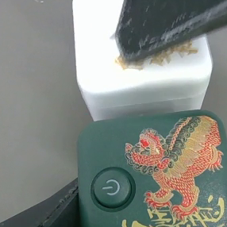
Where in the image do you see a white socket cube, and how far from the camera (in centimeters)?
[139,71], 12.7 centimeters

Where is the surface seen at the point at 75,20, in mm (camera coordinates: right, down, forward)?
(-16, -41, 144)

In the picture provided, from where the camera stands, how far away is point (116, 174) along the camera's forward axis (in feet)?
0.35

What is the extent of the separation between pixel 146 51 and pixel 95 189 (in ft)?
0.17

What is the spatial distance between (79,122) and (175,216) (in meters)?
0.13

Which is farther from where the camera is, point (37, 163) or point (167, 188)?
point (37, 163)

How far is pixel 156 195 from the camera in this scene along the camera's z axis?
4.05 inches

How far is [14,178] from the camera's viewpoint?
0.673 feet

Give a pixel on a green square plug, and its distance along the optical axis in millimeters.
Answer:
(162,166), 107 millimeters

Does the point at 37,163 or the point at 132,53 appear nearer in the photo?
the point at 132,53

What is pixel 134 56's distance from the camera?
11.7cm

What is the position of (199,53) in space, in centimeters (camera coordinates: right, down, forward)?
(3.6, -2.5, 12.7)

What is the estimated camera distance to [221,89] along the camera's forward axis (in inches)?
8.45

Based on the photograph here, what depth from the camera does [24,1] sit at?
272 millimetres

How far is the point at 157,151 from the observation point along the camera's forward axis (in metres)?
0.11

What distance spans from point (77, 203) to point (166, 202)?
0.03 meters

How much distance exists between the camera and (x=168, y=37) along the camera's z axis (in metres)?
0.10

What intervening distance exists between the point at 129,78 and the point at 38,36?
0.15 metres

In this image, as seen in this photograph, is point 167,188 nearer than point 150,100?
Yes
